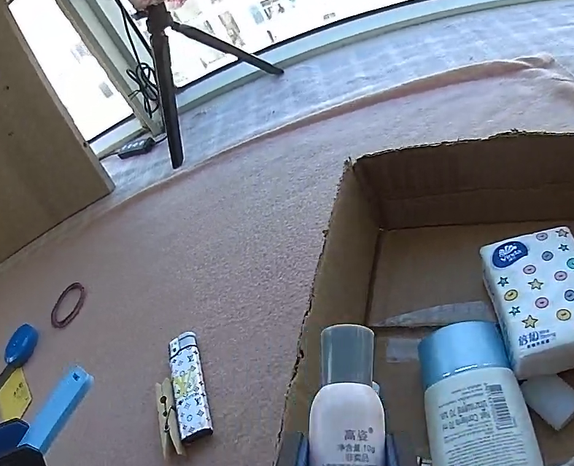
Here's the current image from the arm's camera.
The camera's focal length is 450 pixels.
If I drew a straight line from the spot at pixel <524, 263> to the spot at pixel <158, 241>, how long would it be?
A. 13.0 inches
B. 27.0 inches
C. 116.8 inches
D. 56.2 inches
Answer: A.
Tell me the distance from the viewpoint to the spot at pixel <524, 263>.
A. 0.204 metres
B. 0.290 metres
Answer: A.
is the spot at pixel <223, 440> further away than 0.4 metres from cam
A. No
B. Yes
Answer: A.
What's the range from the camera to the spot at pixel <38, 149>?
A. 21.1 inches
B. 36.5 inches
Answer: A.
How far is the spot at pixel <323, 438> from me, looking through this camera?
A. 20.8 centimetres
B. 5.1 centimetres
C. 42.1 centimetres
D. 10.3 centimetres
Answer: D.
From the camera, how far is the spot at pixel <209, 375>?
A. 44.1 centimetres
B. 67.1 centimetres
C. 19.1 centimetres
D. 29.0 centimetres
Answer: D.
